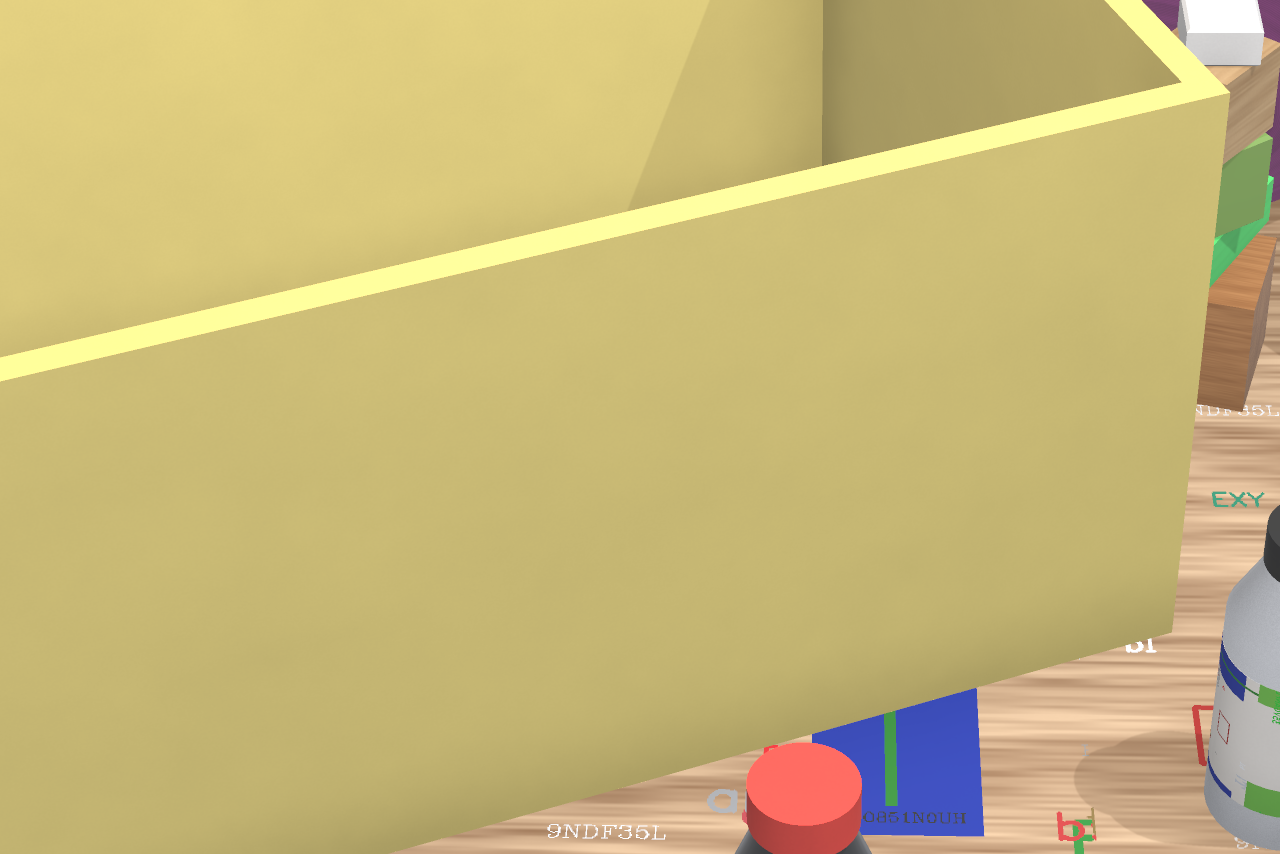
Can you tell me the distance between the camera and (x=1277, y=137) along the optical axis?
126.2 centimetres

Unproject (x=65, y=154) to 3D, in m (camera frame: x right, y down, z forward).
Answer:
(-0.212, -0.101, 1.115)

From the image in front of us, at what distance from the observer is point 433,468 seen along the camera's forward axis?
882 millimetres

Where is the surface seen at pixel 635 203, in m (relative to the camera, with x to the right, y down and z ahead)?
(-0.002, -0.090, 1.220)

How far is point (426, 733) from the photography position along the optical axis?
94.5cm

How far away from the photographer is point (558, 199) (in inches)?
47.45

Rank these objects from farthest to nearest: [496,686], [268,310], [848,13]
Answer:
1. [848,13]
2. [496,686]
3. [268,310]

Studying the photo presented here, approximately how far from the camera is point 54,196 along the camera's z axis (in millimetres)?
1124

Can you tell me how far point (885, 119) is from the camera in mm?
1157

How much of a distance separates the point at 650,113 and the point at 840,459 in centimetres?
29.8

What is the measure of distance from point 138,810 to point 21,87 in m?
0.30

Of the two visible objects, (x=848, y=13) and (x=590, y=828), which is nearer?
(x=590, y=828)

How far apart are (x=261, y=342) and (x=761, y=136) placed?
1.405ft

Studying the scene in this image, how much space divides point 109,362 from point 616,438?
0.525ft

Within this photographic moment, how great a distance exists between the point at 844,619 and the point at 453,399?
7.01 inches

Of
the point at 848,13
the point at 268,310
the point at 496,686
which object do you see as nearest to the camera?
the point at 268,310

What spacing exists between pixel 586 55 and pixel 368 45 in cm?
8.9

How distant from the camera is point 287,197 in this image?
116.0 centimetres

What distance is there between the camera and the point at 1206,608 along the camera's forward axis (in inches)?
41.30

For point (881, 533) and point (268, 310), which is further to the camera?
point (881, 533)

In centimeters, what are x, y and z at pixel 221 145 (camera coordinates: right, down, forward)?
(-15.8, -10.6, 113.6)

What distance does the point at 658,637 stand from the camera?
3.134 ft
